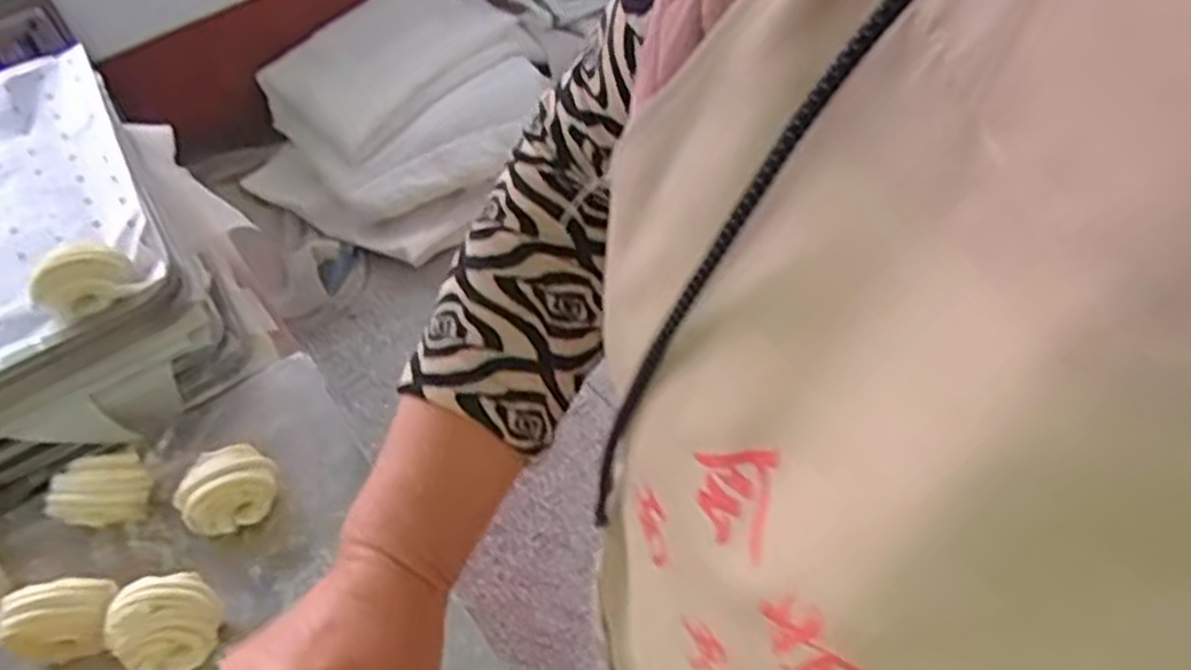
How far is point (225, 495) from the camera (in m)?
0.673
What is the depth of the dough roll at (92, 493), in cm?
71.2
